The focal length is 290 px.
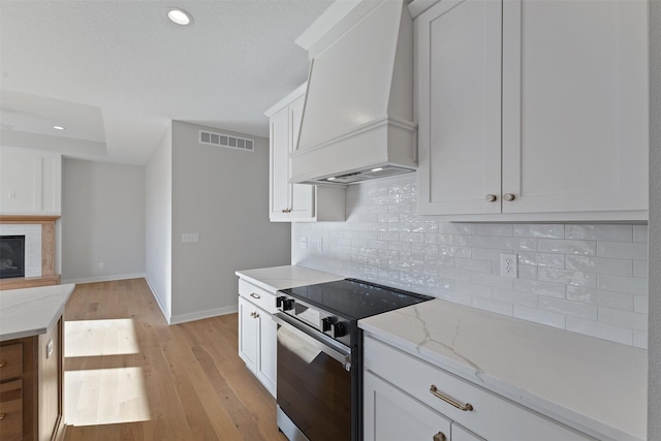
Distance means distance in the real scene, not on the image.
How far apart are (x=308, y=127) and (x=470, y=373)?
1.58 metres

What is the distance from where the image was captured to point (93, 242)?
6113mm

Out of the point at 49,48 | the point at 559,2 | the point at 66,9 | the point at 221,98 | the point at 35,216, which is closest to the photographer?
the point at 559,2

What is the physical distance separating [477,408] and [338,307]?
2.48 ft

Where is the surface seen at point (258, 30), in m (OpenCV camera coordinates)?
(-0.48, -1.27, 1.94)

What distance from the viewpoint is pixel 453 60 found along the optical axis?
1.31 m

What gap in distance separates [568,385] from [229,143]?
434 cm

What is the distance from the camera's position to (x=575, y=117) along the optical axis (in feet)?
3.18

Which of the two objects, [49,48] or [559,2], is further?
[49,48]

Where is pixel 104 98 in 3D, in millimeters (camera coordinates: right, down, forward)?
(-2364, -1276, 3045)

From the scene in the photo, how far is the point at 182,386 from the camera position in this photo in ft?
7.88

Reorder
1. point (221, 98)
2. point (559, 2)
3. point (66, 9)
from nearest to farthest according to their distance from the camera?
point (559, 2)
point (66, 9)
point (221, 98)

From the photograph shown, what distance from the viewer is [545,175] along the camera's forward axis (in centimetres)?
104

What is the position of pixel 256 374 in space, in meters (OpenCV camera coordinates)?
(-0.60, 1.24, 2.34)

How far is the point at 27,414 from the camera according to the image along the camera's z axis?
1319mm

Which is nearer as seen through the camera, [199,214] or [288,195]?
[288,195]

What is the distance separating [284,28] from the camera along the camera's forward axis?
193cm

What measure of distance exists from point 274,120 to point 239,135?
5.97 ft

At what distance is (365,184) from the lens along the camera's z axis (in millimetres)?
2174

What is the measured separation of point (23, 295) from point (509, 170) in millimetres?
2630

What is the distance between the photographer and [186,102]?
3.16 m

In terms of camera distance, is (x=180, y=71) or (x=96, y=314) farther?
(x=96, y=314)

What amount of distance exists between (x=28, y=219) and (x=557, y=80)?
23.7ft
